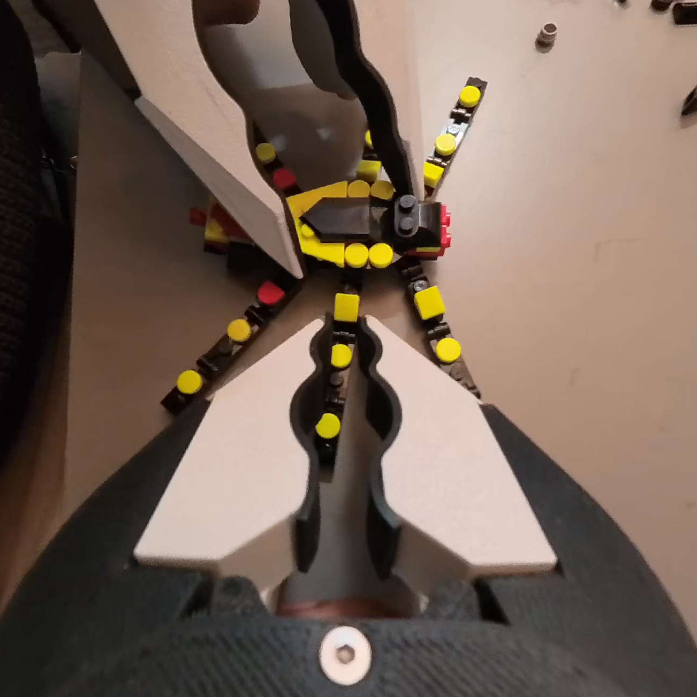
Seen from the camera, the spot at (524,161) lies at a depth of 17 cm.
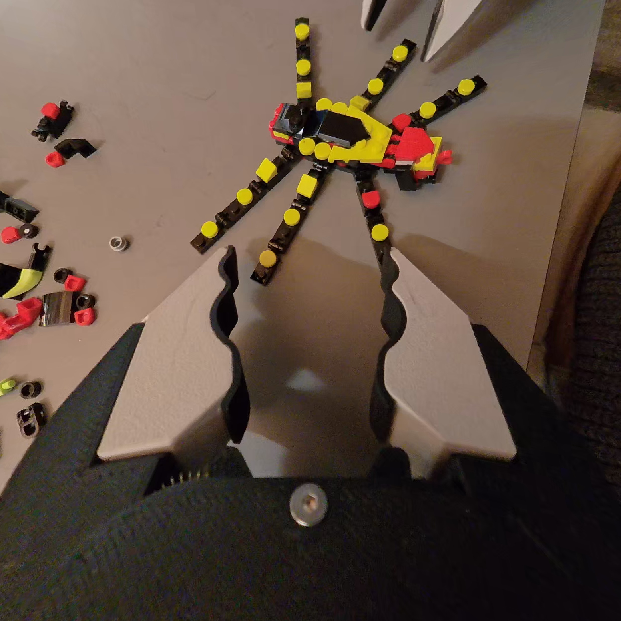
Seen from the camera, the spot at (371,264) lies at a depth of 16 cm.
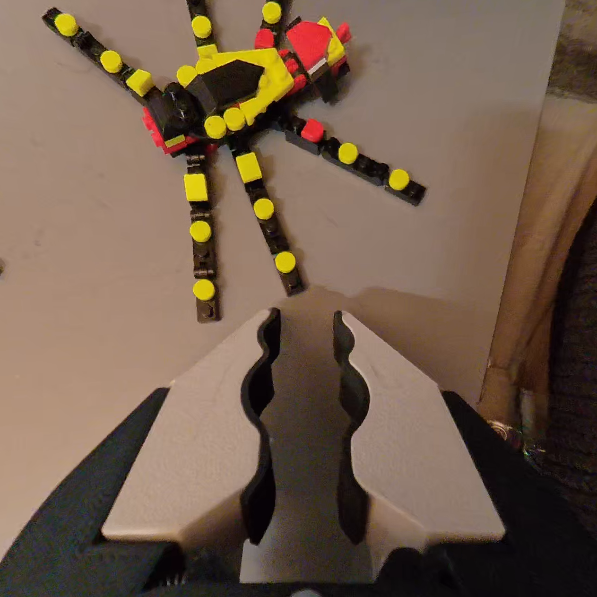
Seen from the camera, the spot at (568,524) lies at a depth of 6 cm.
